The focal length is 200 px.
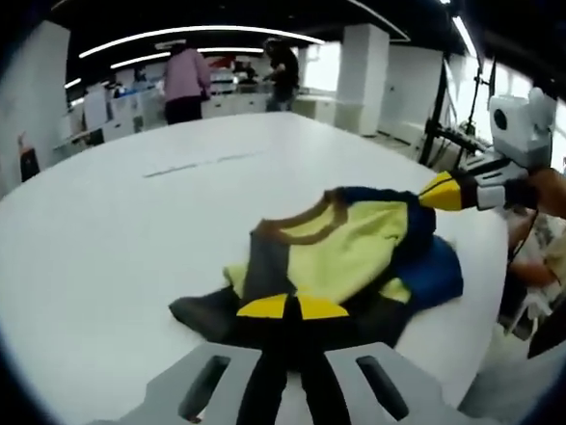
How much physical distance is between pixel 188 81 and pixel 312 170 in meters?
1.581

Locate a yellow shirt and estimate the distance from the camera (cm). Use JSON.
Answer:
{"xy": [345, 257], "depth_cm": 19.5}

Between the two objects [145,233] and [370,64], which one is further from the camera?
[370,64]

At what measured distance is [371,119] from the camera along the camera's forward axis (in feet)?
12.709

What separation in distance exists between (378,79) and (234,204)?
15.431 ft

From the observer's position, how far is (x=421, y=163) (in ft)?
2.288

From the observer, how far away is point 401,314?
0.150 m

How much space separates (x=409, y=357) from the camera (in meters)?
0.122

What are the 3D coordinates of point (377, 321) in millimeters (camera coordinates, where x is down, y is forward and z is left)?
(95, 146, -81)

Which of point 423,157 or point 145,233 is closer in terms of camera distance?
point 145,233

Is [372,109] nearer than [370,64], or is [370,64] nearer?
[370,64]

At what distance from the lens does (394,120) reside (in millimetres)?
3970

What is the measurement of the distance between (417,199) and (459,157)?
5.297ft

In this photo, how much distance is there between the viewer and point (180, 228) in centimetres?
24.9

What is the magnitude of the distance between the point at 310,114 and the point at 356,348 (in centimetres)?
311.4

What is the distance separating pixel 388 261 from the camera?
17.7 centimetres

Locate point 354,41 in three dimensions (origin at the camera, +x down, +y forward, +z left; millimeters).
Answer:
(-3686, 3065, -1501)

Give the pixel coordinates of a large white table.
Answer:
(99, 233)

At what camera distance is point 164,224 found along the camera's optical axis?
0.254 m

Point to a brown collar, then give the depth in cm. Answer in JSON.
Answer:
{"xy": [307, 226], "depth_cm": 25.3}
